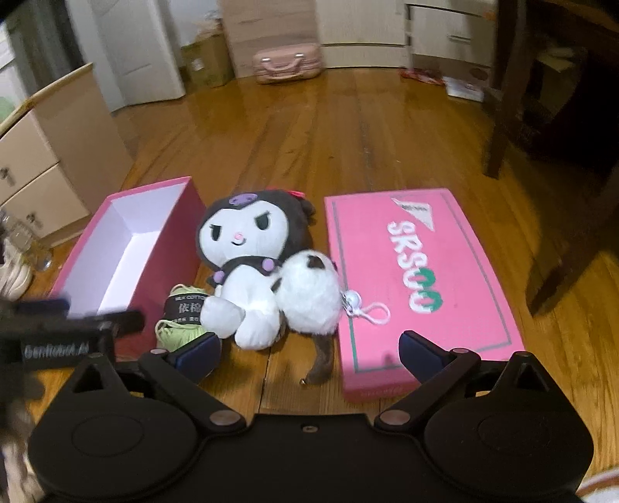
Say whether the surface at (304, 378) is located less than 20 cm from the camera that shot this. Answer: No
which one closer to camera, the surface at (210, 361) or the surface at (517, 406)? Answer in a sentence. Answer: The nearer one is the surface at (517, 406).
Which is at less depth: the surface at (479, 367) or the surface at (100, 137)? Answer in a sentence. Answer: The surface at (479, 367) is nearer.
Please report the distance between the lens and the surface at (250, 408). Answer in a sentence. Answer: It's roughly 29.9 cm from the lens.
What distance separates the surface at (171, 152) from the camera? Tell me briefly. Answer: Estimated at 74.5 cm.
